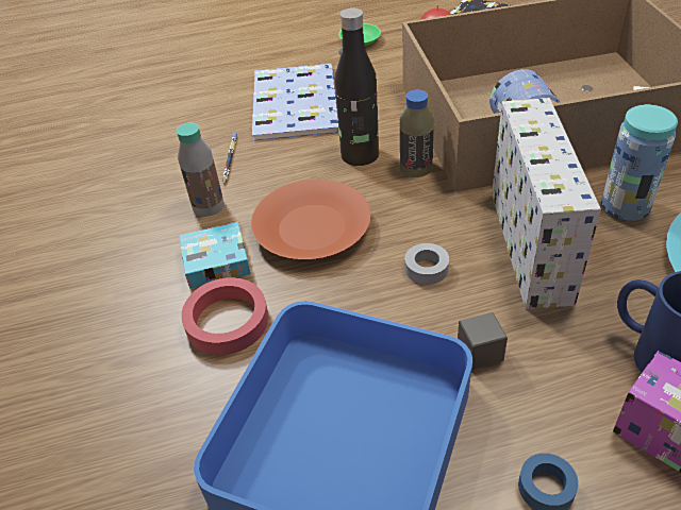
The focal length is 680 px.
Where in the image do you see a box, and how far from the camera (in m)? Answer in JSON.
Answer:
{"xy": [543, 204], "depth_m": 0.722}

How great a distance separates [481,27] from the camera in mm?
1140

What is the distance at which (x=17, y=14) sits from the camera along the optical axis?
1528mm

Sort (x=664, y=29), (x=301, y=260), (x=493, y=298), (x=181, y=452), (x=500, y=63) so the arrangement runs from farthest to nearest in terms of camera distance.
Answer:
1. (x=500, y=63)
2. (x=664, y=29)
3. (x=301, y=260)
4. (x=493, y=298)
5. (x=181, y=452)

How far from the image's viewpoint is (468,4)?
1.363m

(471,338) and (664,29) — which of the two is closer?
(471,338)

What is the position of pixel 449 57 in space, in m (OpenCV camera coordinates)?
(0.187, -0.339, 1.169)

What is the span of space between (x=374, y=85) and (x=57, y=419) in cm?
59.4

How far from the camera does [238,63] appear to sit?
129.9 cm

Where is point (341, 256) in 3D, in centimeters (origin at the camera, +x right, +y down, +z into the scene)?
(0.1, 0.2, 90.8)

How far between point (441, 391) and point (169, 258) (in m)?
0.415

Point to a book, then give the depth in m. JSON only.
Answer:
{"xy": [294, 102], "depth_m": 1.165}

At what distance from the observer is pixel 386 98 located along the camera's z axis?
117.6 cm

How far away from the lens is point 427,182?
1006 mm

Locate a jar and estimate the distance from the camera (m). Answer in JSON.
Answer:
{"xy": [638, 162], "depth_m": 0.845}

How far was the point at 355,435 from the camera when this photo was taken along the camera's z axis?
0.713 m

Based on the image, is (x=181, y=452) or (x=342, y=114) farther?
(x=342, y=114)

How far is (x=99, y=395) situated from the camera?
0.775 meters

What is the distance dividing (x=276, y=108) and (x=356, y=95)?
0.783 ft

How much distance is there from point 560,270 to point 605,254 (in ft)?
0.454

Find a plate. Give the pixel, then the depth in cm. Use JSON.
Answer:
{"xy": [311, 219], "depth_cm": 95.9}
